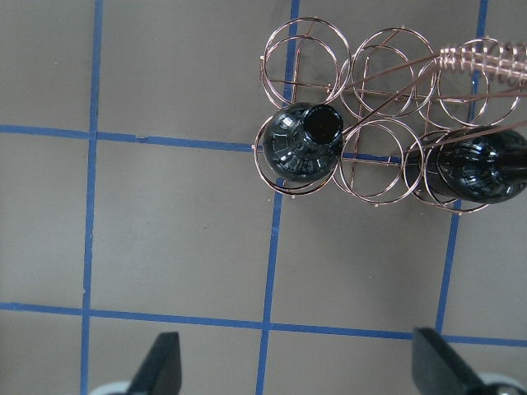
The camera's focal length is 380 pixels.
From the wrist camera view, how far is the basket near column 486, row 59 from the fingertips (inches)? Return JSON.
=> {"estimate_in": 6.0}
